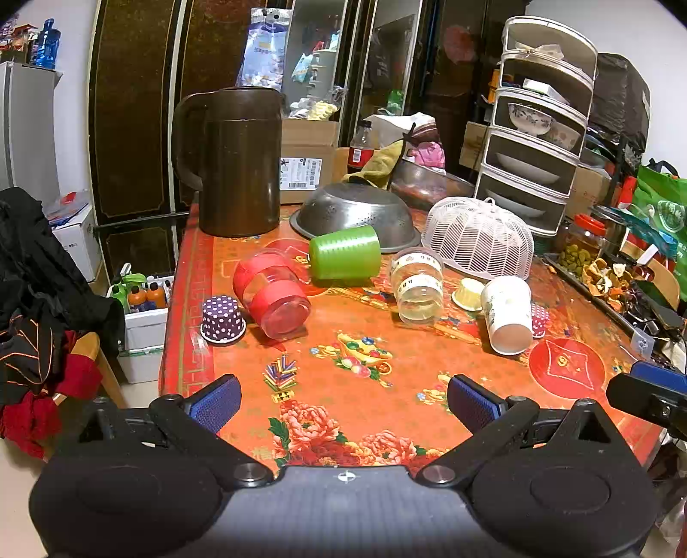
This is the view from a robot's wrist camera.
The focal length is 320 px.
| farther from viewpoint the spot at (173,402) vs the spot at (265,226) | The spot at (265,226) |
| tiered dish rack position in the image | (537,125) |
| upturned steel colander in view | YES |
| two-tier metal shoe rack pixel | No two-tier metal shoe rack in this image |
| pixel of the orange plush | Orange plush not visible |
